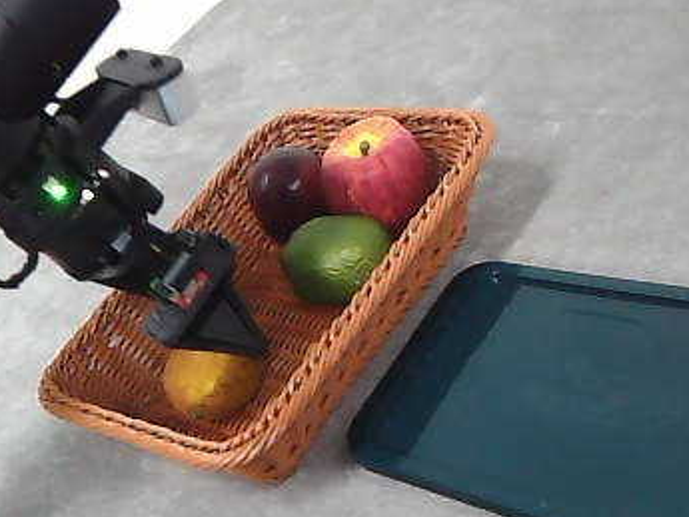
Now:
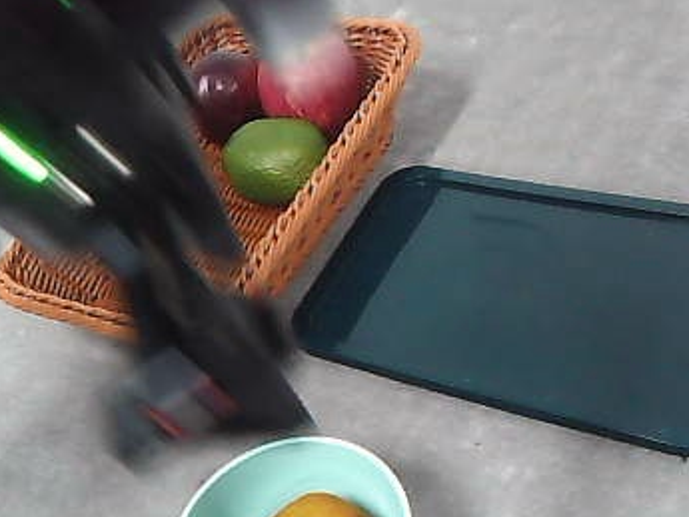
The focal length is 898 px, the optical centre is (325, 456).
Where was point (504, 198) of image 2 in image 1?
[588, 296]
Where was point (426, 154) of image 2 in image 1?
[502, 249]
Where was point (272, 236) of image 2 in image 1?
[325, 342]
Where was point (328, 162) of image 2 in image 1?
[389, 261]
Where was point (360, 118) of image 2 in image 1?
[426, 214]
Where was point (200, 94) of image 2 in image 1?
[261, 192]
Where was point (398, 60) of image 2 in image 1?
[469, 152]
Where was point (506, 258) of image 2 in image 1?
[589, 363]
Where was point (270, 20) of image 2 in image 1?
moved
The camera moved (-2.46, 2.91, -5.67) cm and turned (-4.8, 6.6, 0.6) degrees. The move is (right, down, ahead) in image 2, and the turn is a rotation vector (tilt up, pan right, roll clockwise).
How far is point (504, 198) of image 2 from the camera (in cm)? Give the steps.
Same point in image 1: (588, 296)
Lens distortion: small
Without the rotation = (588, 296) rotated by (4.8, -6.6, -0.6) degrees = (481, 220)
Disparity in x = 481 - 504 = -23 px
Pixels from centre = 481 - 325 = 156 px
Depth = (focal length * move right - pixels from centre * move ahead) / disparity = (898 * (-2.46) - 156 * (-5.67)) / (-23) = (-2209.08 - (-884.52)) / (-23) = -1324.56 / (-23) = 57.6 cm
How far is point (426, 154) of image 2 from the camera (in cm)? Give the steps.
Same point in image 1: (502, 249)
Lens distortion: small
Without the rotation = (502, 249) rotated by (4.8, -6.6, -0.6) degrees = (397, 171)
Disparity in x = 397 - 426 = -29 px
Pixels from centre = 397 - 325 = 72 px
Depth = (focal length * move right - pixels from centre * move ahead) / disparity = (898 * (-2.46) - 72 * (-5.67)) / (-29) = (-2209.08 - (-408.24)) / (-29) = -1800.84 / (-29) = 62.1 cm
